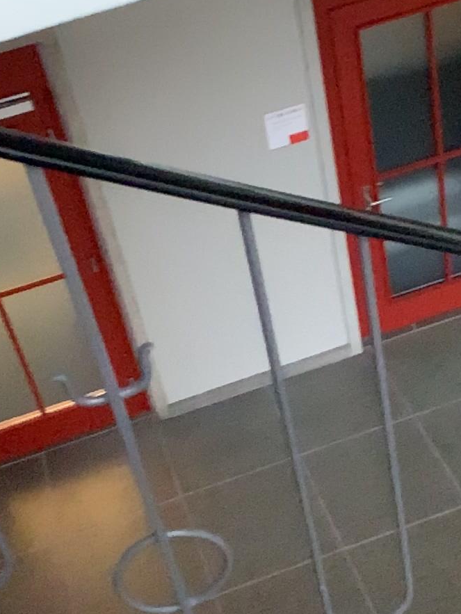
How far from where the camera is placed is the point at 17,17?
5.77 feet

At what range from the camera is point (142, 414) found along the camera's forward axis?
147cm

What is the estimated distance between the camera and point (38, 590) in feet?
5.35

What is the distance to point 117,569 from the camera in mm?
1629
